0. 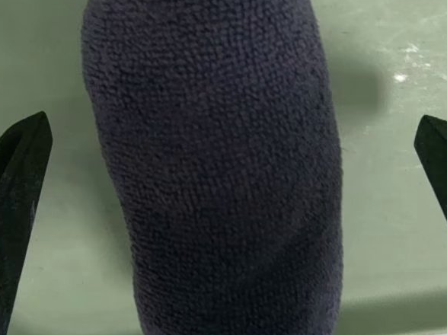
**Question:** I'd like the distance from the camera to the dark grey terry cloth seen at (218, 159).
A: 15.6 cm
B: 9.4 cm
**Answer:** B

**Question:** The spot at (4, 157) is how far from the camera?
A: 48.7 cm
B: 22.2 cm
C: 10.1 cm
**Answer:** C

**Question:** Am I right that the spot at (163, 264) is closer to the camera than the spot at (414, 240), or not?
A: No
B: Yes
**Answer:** B

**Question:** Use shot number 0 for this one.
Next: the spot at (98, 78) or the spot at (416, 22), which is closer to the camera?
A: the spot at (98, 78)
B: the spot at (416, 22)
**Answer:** A

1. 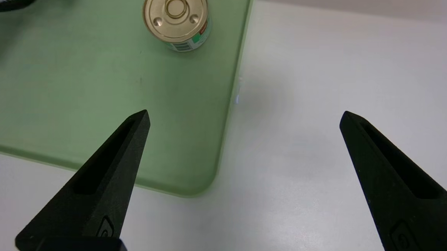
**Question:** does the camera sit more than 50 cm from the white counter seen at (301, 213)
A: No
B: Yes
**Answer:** A

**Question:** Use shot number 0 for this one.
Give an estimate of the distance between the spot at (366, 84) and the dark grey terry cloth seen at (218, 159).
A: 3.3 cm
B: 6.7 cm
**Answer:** B

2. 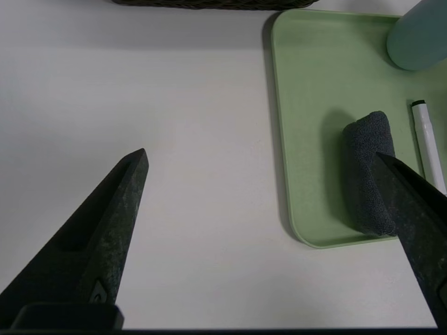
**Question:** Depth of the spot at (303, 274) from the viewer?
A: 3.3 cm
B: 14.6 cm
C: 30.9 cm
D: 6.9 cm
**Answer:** C

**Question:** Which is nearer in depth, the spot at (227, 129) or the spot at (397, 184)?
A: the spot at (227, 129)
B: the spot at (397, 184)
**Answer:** B

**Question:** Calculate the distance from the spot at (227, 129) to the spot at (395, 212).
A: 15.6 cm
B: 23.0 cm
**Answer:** B

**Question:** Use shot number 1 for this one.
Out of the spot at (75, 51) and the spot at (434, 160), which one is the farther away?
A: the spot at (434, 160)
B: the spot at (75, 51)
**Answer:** B

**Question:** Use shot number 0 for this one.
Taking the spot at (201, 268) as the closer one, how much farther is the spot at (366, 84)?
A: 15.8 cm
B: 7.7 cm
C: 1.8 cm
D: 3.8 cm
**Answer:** D

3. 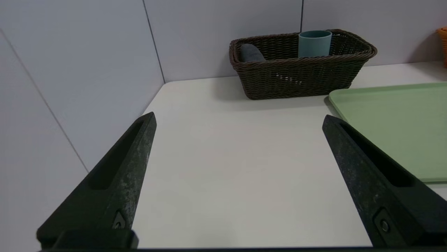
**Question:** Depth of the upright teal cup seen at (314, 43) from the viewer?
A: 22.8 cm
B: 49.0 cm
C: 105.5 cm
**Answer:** B

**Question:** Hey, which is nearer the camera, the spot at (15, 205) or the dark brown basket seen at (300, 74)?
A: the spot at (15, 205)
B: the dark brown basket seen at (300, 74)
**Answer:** A

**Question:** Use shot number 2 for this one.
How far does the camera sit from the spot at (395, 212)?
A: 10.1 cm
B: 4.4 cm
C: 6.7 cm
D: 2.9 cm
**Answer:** A

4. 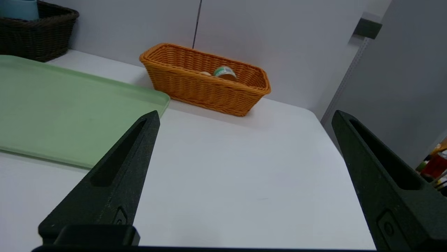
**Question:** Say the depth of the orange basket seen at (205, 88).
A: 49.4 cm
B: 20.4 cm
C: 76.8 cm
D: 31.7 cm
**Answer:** A

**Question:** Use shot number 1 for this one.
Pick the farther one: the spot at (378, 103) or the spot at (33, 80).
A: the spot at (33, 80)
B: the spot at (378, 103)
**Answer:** A

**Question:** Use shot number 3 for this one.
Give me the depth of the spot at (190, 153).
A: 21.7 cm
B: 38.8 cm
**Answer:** B

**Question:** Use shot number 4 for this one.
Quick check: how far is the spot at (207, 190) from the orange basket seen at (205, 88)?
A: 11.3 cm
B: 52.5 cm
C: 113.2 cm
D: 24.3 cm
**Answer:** D

